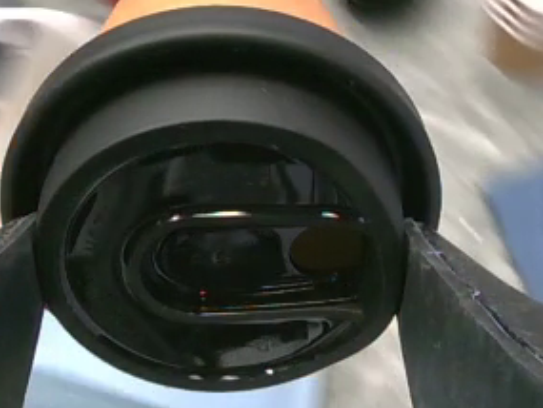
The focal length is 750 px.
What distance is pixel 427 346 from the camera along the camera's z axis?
12.3cm

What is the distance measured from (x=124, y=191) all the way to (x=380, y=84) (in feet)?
0.161

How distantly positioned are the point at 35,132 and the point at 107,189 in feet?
0.060

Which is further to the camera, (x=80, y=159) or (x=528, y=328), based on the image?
(x=80, y=159)

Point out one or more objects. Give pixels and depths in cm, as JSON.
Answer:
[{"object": "takeout coffee", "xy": [221, 206], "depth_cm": 13.3}]

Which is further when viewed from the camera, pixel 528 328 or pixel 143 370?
pixel 143 370

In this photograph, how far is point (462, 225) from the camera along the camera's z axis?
24.30 inches

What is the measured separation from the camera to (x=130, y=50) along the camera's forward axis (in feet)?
0.412

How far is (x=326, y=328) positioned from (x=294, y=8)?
0.217 feet

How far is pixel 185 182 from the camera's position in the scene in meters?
0.131

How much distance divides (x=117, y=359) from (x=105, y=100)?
0.185 ft

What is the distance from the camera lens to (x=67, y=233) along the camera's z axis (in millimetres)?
135

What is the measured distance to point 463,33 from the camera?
2.224ft

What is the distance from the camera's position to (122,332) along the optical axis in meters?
0.151

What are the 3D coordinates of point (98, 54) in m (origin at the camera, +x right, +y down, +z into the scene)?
(-0.030, -0.026, 0.127)

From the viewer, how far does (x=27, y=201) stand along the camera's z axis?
14.6 cm

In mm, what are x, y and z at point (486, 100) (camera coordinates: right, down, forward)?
(187, -91, 652)
